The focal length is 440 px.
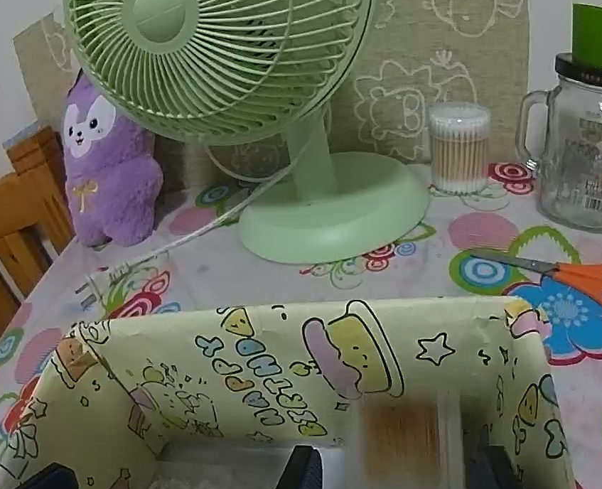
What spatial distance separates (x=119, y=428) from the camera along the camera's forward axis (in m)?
0.189

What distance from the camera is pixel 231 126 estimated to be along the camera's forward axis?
282 millimetres

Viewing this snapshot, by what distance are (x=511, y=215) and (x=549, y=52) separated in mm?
190

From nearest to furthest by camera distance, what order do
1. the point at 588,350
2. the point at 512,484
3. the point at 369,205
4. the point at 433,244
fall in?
the point at 512,484 < the point at 588,350 < the point at 433,244 < the point at 369,205

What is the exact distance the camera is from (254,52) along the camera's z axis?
0.738 ft

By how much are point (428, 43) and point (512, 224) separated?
0.204 metres

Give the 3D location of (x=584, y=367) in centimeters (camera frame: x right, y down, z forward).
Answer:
(16.1, 6.5, 20.5)

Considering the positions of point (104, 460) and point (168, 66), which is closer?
point (104, 460)

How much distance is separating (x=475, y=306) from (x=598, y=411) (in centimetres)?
12.3

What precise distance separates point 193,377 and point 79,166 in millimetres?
345

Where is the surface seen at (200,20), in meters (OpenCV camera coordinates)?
(-0.059, -0.123, 0.212)

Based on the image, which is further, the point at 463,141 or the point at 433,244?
the point at 463,141

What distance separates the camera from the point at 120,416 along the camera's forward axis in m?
0.190

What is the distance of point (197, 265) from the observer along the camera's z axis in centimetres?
38.6

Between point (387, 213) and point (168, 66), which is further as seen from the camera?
point (387, 213)

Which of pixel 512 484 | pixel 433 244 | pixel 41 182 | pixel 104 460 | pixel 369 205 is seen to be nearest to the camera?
pixel 512 484

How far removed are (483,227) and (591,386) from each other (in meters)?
0.171

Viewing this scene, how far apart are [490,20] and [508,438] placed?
0.396 meters

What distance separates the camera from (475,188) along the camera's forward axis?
385 millimetres

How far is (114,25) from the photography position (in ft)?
0.776

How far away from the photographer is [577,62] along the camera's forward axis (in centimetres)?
25.5

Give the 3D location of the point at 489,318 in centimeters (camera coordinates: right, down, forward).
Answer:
(6.3, 2.4, 13.6)

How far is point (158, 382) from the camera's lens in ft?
0.610
